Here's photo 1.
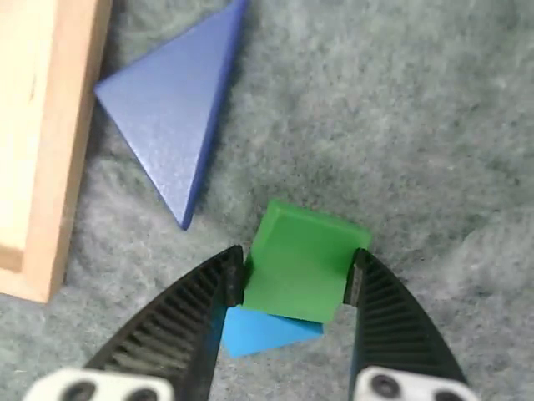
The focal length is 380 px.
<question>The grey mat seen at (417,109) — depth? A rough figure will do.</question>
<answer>4 inches</answer>
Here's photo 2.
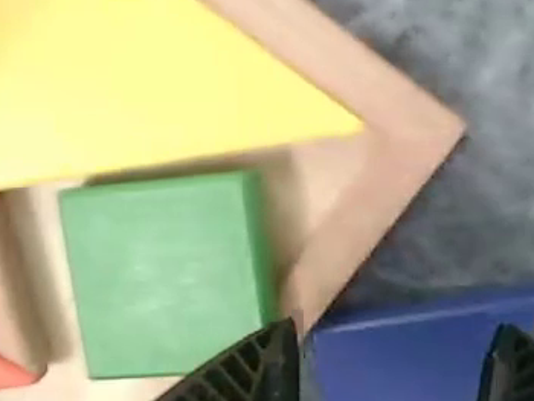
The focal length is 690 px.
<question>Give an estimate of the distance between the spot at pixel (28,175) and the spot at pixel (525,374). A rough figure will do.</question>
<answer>4 inches</answer>
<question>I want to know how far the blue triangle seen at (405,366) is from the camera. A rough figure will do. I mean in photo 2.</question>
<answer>5 inches</answer>
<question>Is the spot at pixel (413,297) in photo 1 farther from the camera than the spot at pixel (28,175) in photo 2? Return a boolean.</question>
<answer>False</answer>
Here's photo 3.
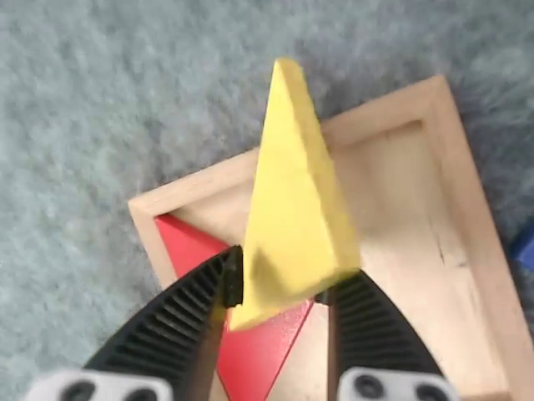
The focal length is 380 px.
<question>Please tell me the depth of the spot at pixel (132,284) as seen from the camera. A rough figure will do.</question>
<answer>7 inches</answer>
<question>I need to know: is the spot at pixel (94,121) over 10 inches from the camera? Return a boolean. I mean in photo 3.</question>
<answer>False</answer>
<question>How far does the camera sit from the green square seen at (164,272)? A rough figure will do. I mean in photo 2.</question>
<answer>5 inches</answer>
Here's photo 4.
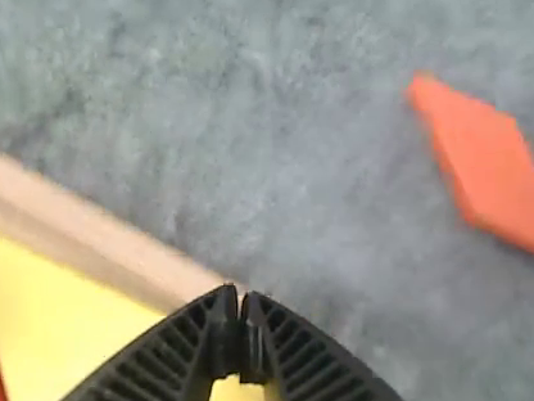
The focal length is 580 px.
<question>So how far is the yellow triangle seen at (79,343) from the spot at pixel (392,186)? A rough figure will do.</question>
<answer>4 inches</answer>
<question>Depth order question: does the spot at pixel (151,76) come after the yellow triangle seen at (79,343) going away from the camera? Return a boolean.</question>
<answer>True</answer>
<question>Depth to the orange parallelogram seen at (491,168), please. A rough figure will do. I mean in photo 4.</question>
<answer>7 inches</answer>
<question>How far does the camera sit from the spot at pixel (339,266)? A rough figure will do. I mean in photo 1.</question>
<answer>5 inches</answer>
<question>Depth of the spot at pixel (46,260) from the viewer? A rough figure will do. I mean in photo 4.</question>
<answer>6 inches</answer>
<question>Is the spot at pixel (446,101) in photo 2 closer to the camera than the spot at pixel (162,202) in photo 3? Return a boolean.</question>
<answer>True</answer>
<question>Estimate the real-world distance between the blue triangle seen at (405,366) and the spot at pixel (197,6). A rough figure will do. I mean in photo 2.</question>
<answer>3 inches</answer>
